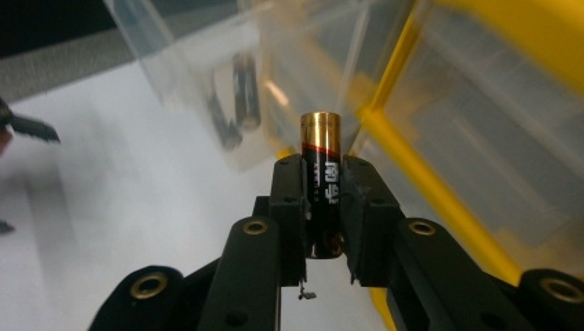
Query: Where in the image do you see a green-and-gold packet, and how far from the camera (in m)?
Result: There isn't a green-and-gold packet in this view.
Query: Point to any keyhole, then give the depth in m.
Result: I don't see the keyhole anywhere in the frame.
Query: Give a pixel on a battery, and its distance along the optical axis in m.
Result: [320, 181], 0.096 meters
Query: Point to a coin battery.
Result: I can't tell, because I don't see any coin battery.
